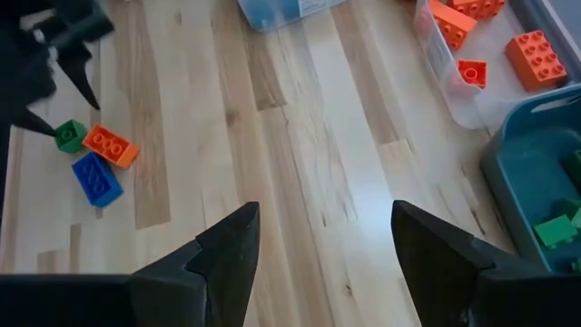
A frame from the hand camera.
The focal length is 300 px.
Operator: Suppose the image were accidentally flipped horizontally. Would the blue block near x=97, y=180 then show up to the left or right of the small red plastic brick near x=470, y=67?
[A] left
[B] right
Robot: [B] right
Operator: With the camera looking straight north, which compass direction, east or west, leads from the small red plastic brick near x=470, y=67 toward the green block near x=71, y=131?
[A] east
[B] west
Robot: [B] west
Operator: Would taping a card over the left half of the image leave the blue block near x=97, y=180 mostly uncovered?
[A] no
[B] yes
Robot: [A] no
